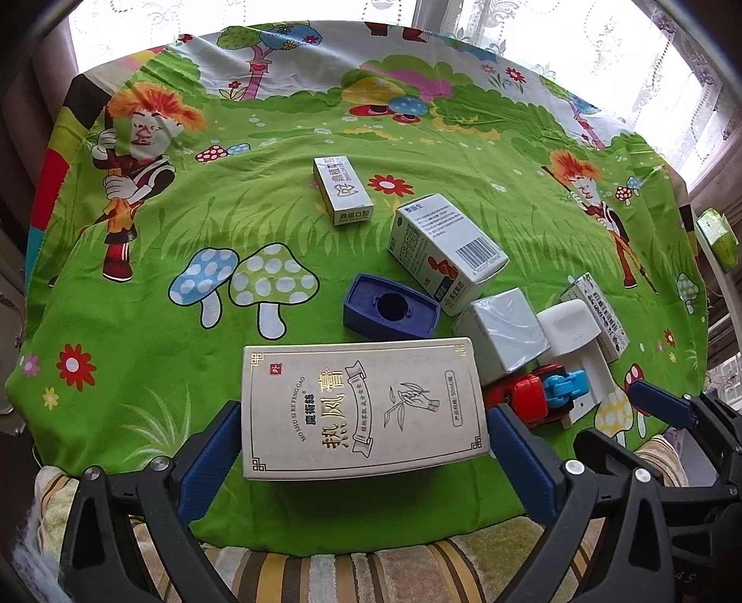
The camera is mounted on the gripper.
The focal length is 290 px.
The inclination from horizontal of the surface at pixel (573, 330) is 3 degrees.
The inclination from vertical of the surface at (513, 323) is 88 degrees.
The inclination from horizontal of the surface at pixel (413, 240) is 89 degrees.
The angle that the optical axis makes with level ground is 59 degrees.
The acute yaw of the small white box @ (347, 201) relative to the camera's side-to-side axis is 72 degrees.
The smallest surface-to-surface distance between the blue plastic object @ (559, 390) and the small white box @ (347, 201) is 158 mm.
